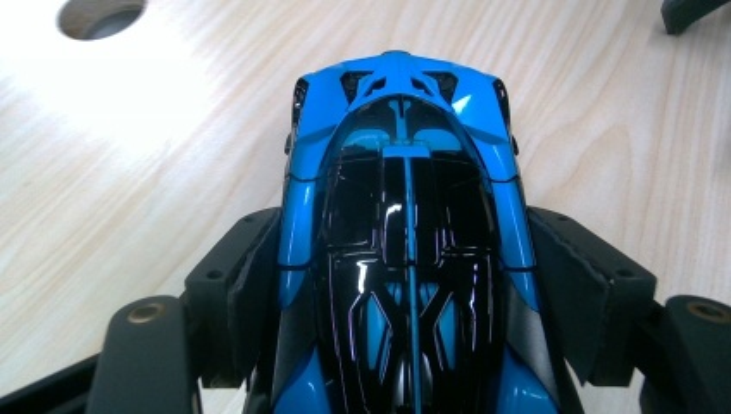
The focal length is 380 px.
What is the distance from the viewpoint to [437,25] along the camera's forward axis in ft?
0.646

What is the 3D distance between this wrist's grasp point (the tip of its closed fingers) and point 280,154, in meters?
0.076

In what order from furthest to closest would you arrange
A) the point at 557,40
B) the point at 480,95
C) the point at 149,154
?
the point at 557,40 → the point at 149,154 → the point at 480,95

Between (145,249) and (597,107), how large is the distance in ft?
0.671

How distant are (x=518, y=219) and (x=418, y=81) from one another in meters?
0.042

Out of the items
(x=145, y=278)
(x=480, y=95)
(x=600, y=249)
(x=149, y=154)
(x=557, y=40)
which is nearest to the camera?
(x=600, y=249)

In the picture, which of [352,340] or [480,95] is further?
[480,95]

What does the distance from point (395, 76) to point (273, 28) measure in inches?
5.32

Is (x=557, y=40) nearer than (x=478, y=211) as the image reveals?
No

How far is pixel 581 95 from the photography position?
0.570 feet

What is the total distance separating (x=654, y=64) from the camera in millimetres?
181

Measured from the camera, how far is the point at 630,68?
0.594 ft

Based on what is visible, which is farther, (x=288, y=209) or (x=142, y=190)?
(x=142, y=190)

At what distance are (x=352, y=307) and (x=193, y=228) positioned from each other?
0.103m

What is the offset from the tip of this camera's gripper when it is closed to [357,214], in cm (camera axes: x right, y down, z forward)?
(-1.1, -0.6, -3.4)

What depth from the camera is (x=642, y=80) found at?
17.7 centimetres

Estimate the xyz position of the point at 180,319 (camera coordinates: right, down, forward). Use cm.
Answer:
(-2.9, 1.8, 5.8)

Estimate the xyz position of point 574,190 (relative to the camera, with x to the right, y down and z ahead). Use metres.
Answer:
(0.085, -0.007, 0.152)

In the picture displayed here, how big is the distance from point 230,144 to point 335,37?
3.18 inches

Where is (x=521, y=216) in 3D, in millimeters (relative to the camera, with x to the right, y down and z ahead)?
(35, 2, 83)

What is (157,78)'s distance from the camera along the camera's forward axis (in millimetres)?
187

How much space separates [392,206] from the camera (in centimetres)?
7.9

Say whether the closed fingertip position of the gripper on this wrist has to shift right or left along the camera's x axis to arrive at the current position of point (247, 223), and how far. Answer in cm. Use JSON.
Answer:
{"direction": "left", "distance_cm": 3.6}

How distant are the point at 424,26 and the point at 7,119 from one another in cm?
21.1

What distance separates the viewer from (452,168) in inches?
3.27

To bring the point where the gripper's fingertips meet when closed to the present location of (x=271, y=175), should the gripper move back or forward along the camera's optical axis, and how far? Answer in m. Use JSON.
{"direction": "forward", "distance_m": 0.046}

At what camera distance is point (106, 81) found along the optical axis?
0.187 m
